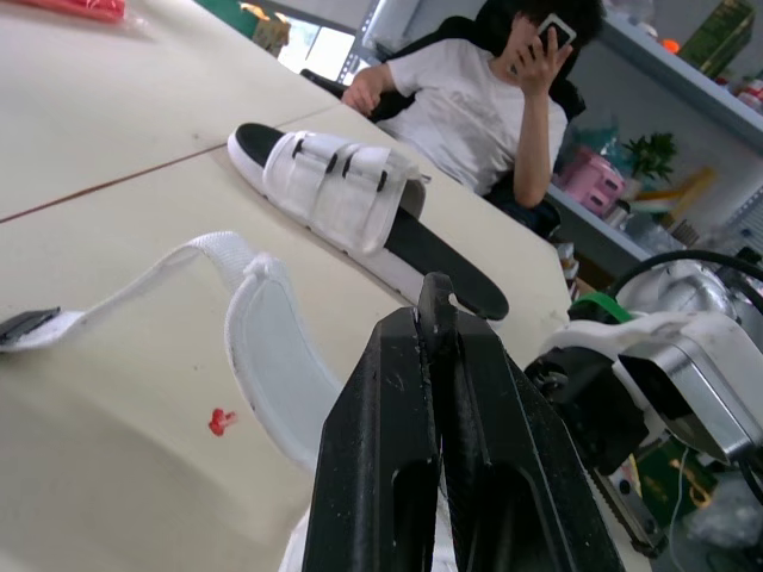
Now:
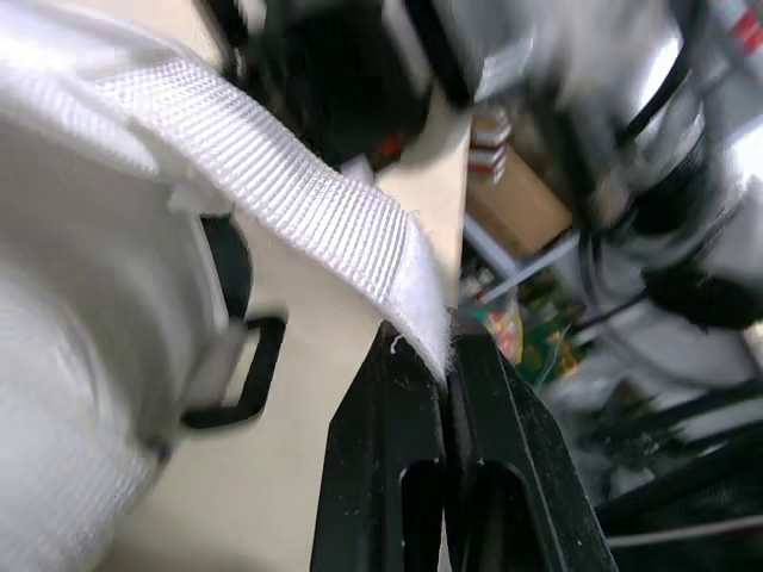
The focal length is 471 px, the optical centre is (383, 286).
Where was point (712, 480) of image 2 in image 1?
out of view
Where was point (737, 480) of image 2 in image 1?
out of view
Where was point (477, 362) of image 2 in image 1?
on the gripper
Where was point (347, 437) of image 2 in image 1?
on the gripper
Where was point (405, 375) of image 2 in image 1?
on the gripper
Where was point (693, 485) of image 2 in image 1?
out of view
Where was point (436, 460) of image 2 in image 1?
on the gripper
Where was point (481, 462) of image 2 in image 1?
on the gripper
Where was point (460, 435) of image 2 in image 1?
on the gripper
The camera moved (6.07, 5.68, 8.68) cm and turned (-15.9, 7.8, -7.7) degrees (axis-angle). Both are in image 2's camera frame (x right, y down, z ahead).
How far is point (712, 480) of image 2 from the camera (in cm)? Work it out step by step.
In image 1: out of view, so can't triangulate
Depth ≈ 39.4 cm
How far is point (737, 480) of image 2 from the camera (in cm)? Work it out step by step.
In image 1: out of view, so can't triangulate
Depth ≈ 37.6 cm
